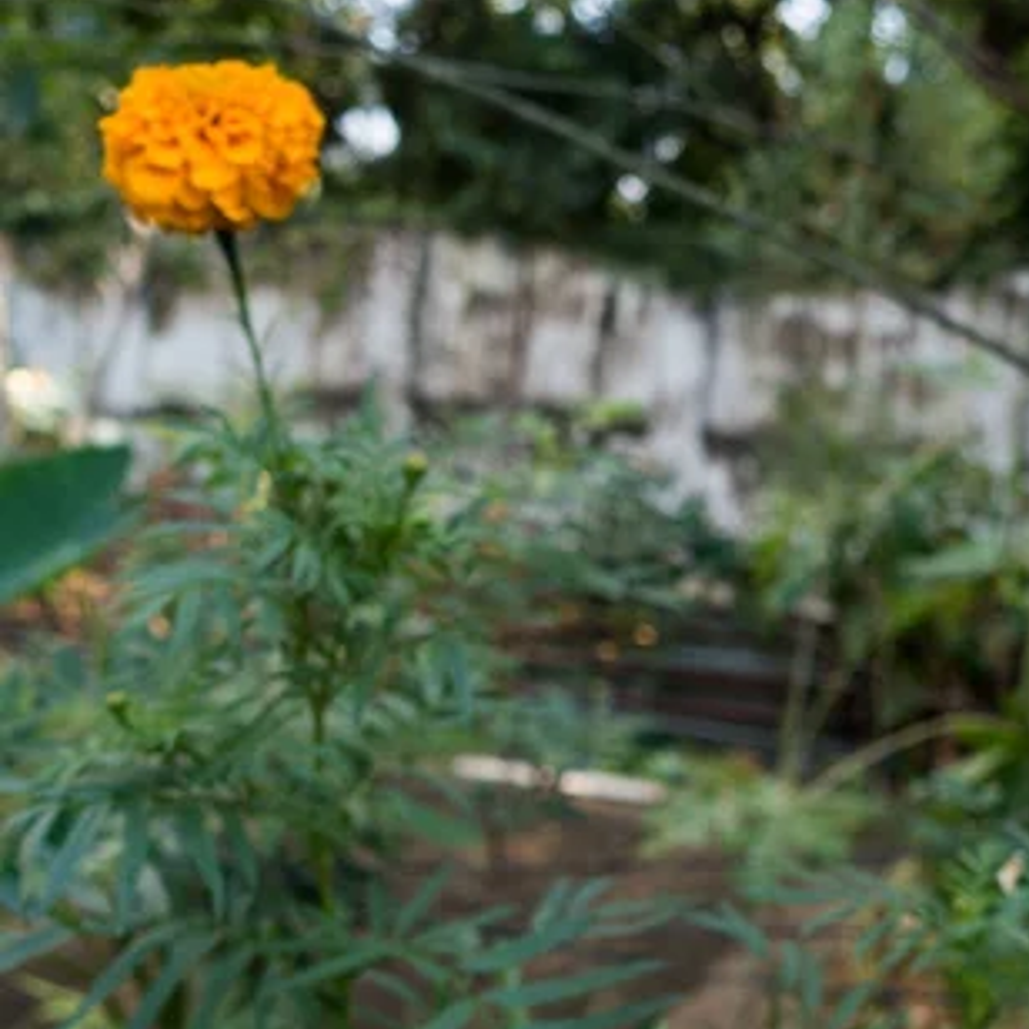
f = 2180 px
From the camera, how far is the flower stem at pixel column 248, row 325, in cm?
59.5
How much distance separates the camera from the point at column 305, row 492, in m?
0.625
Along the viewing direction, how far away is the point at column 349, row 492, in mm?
614
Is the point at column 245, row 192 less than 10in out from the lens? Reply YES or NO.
NO
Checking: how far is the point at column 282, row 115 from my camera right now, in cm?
61.7
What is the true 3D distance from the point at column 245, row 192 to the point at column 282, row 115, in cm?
2.4
